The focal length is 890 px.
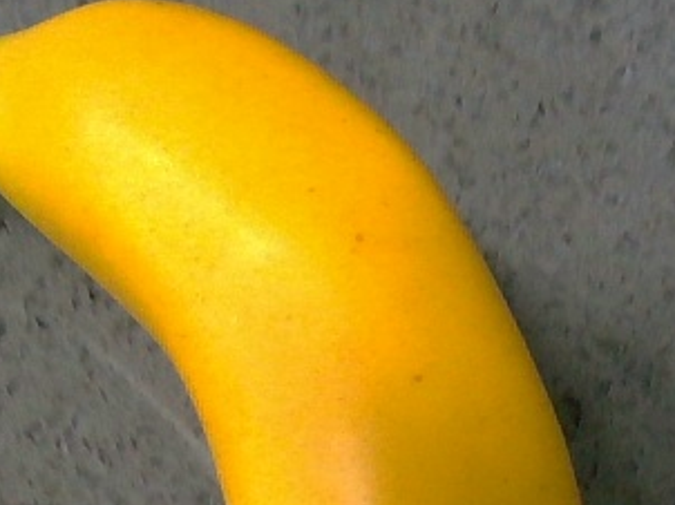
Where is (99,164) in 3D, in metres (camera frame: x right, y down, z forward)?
(-0.025, -0.009, 0.093)

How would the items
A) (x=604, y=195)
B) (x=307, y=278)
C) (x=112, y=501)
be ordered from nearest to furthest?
(x=307, y=278)
(x=112, y=501)
(x=604, y=195)

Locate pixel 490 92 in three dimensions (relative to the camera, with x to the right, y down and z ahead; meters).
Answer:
(0.026, -0.027, 0.159)

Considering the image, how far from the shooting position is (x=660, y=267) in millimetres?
147

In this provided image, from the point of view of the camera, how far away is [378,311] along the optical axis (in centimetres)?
8.0

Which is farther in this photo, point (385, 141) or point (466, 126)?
point (466, 126)

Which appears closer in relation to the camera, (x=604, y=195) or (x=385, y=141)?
(x=385, y=141)

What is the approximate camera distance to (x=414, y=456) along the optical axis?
0.076 m

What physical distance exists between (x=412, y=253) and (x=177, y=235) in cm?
2.3

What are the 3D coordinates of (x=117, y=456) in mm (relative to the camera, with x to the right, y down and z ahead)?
(-32, 30, 126)

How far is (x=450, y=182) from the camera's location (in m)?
0.150

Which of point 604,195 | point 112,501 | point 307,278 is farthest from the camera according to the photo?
point 604,195

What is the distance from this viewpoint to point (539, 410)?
0.084 m

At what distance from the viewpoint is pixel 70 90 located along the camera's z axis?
0.097m

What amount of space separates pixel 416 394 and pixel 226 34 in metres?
0.045

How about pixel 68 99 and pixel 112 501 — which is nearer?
pixel 68 99

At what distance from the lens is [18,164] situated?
10.1cm

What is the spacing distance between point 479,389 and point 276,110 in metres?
0.034

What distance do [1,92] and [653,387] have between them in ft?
0.333

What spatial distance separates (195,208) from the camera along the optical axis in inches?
3.42

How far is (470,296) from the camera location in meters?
0.085

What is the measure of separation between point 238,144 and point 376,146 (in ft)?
0.045

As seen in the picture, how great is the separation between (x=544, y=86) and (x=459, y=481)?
3.96 inches
